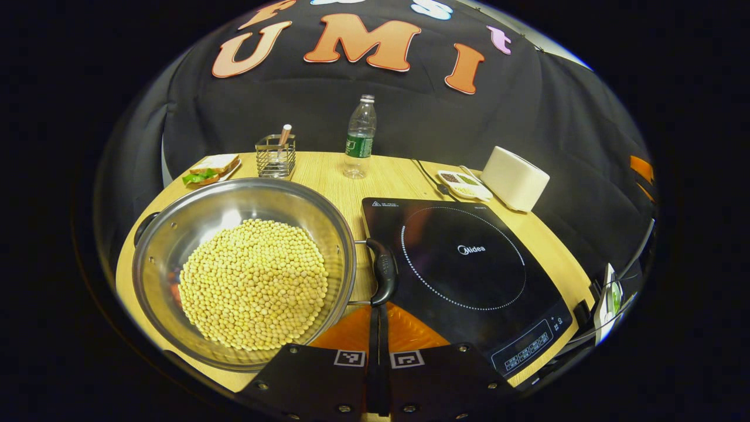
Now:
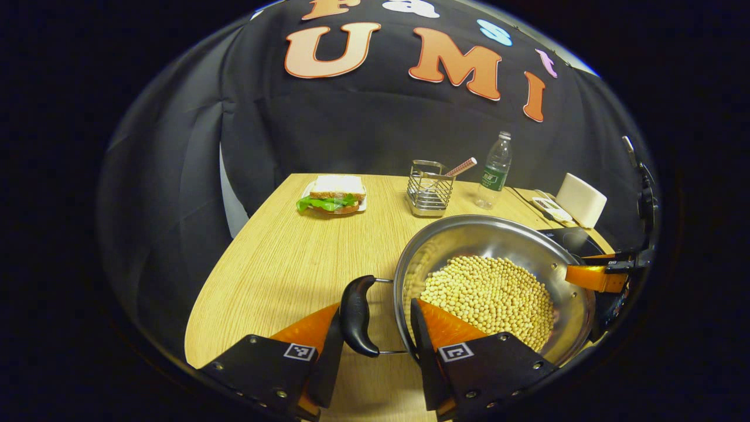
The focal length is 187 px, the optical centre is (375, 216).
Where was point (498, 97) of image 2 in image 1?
[406, 68]
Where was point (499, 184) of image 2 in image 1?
[359, 150]
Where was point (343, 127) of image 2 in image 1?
[248, 113]
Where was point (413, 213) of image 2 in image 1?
hidden
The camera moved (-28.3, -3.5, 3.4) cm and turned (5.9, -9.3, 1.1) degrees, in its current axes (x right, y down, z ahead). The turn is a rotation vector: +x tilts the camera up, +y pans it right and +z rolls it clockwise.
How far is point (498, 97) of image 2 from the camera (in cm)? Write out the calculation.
In image 1: (406, 68)
Lens distortion: too large to triangulate
Depth ≈ 45.6 cm
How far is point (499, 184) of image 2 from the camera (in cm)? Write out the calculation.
In image 1: (359, 150)
Lens distortion: too large to triangulate
Depth ≈ 38.8 cm
